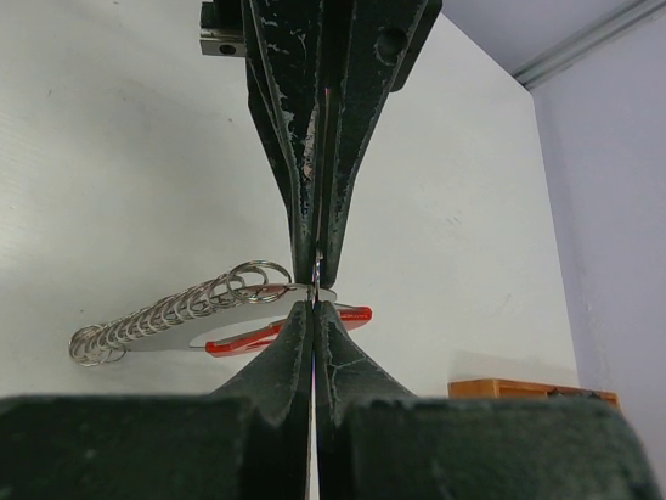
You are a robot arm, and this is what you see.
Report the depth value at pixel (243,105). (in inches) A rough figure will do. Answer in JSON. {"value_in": 15}
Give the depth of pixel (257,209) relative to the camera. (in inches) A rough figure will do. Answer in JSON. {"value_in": 14}
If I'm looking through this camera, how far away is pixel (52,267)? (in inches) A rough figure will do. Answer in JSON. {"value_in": 10}
